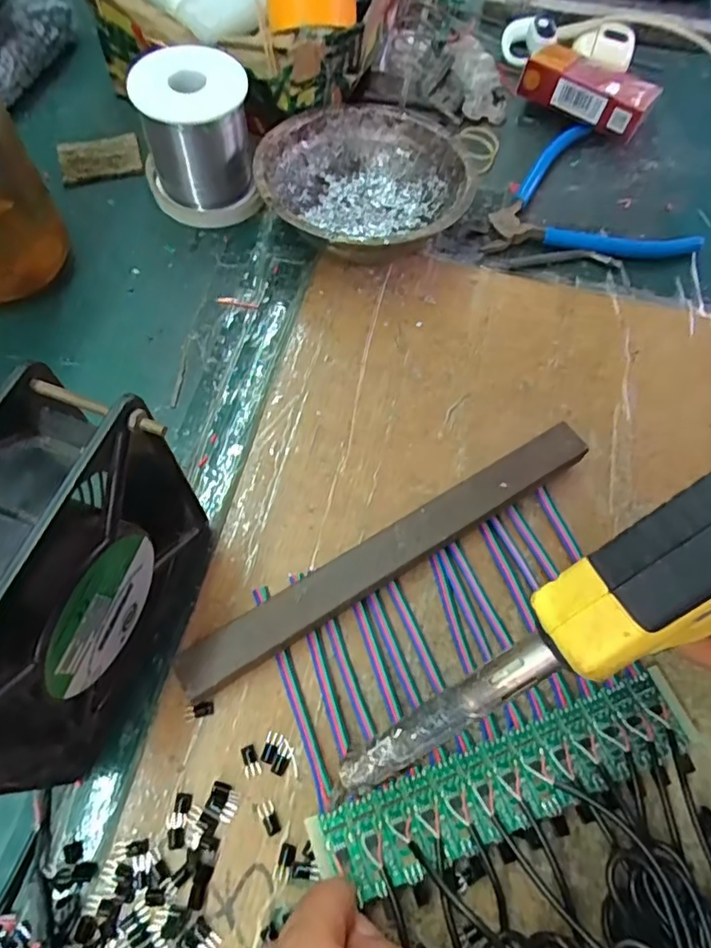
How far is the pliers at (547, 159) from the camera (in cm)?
38.4
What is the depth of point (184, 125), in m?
0.31
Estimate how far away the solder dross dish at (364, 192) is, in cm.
35.0
